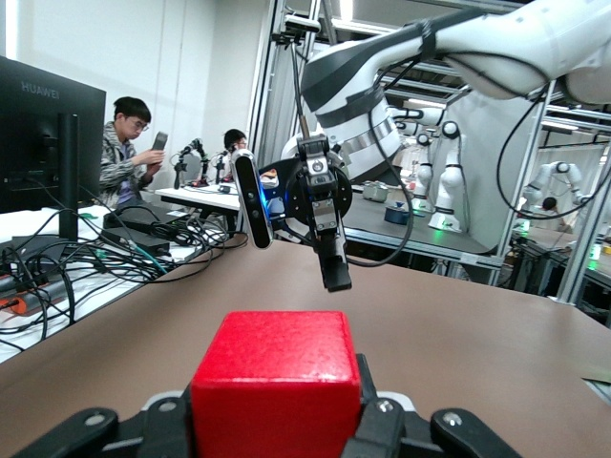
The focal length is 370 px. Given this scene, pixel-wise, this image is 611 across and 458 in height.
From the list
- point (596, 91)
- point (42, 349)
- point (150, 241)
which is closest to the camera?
point (596, 91)

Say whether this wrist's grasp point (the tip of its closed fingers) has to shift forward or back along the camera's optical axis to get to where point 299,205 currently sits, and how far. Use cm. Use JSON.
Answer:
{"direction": "forward", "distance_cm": 23.7}

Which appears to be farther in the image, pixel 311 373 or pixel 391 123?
pixel 391 123

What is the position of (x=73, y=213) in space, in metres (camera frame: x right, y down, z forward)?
(-0.601, -0.051, 0.937)

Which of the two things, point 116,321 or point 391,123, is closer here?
point 391,123

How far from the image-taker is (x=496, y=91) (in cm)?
50.7

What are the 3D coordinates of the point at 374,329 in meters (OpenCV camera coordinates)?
(0.143, 0.208, 0.798)

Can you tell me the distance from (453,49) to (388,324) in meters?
0.575

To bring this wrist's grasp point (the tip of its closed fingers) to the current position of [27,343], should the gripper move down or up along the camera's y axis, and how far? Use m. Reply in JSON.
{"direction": "down", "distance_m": 0.106}

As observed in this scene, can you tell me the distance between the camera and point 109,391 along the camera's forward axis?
18.69 inches

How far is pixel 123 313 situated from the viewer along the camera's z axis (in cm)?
68.4

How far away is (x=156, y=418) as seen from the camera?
0.357 feet

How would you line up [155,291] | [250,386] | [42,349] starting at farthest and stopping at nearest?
1. [155,291]
2. [42,349]
3. [250,386]

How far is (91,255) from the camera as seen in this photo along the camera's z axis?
0.854m

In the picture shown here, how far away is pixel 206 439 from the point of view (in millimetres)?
111

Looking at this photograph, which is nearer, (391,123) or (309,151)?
(309,151)

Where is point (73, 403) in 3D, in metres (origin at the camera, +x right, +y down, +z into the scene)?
(-0.286, 0.207, 0.446)

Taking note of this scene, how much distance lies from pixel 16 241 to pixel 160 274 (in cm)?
34.8

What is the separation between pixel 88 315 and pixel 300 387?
70.5 centimetres

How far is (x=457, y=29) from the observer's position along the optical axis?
1.558 feet

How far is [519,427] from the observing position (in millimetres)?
547

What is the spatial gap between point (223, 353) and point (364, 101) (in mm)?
437

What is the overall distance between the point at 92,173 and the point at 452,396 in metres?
1.104

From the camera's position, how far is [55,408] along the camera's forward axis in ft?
1.421

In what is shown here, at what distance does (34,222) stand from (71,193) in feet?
0.908

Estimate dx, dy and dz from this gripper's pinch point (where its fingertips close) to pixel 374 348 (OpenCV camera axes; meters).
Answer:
(0.138, 0.161, 0.550)

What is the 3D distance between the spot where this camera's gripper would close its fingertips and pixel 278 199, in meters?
0.265
